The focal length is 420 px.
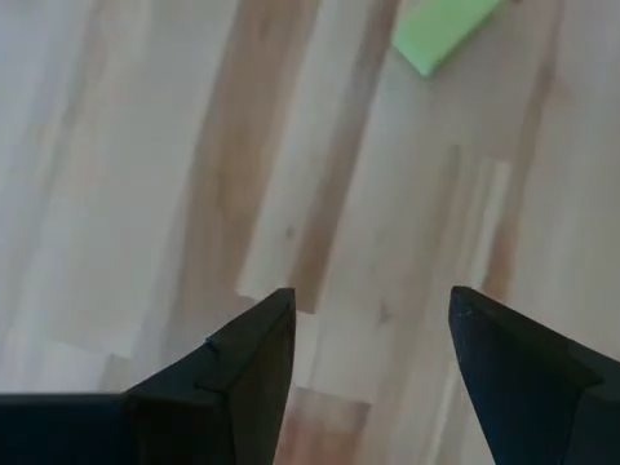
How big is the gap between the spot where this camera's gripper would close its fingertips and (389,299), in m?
0.128

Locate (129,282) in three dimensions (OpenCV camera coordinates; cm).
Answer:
(-9.6, 2.7, 23.0)

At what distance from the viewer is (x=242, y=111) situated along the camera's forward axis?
9.21 inches

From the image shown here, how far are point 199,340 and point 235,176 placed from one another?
0.299 ft

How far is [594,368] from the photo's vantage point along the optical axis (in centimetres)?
6.1

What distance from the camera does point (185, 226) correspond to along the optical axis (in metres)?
0.231

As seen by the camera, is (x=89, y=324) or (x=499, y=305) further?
(x=89, y=324)

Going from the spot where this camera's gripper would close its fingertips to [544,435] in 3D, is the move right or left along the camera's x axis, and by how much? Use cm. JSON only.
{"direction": "right", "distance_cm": 2.0}

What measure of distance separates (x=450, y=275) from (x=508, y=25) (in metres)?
0.152

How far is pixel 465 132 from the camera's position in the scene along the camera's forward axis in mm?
236

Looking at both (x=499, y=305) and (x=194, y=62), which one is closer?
(x=499, y=305)

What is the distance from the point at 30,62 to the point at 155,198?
0.319 ft

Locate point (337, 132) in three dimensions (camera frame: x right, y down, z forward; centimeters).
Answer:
(1.6, -5.6, 23.5)

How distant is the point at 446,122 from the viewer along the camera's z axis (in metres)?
0.236

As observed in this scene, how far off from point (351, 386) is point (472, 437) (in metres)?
0.076

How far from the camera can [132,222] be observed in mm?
231

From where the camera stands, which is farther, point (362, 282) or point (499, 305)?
point (362, 282)

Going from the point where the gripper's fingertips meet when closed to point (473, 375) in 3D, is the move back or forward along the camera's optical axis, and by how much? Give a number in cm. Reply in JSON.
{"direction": "back", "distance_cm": 1.9}

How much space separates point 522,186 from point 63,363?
0.888 ft

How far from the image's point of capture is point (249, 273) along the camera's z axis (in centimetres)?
23.1

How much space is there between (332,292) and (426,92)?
0.414 feet

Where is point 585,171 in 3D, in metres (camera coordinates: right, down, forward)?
(0.164, -0.036, 0.236)

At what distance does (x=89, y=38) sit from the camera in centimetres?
23.3

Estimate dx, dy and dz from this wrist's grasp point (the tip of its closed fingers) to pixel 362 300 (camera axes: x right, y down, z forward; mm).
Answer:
(11, 18, 123)

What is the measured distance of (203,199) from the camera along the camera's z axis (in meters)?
0.232
